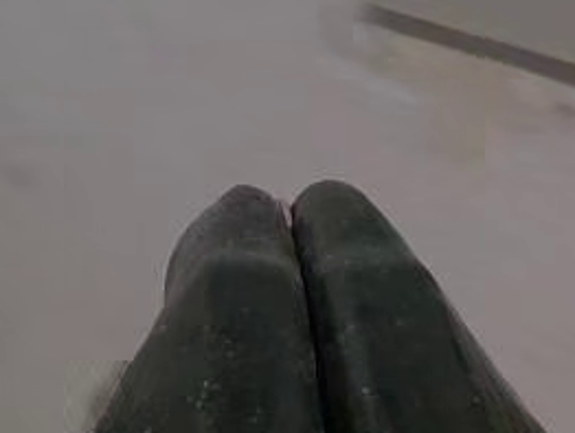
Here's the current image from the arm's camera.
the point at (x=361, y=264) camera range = 7.7 cm
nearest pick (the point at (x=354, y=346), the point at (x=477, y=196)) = the point at (x=354, y=346)
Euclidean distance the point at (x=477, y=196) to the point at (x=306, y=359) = 30.7 cm
